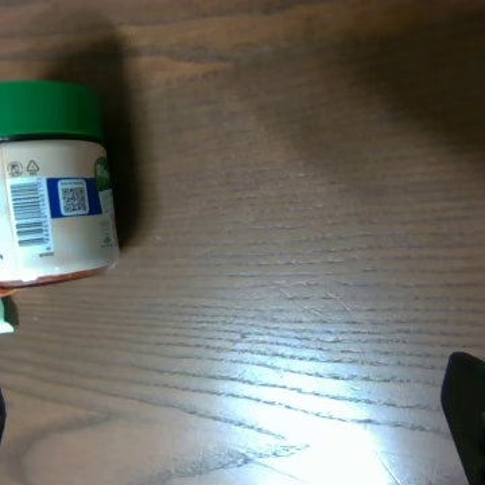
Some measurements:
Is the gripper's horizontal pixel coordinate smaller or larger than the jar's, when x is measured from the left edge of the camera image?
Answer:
Larger
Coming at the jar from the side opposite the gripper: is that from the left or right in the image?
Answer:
Left
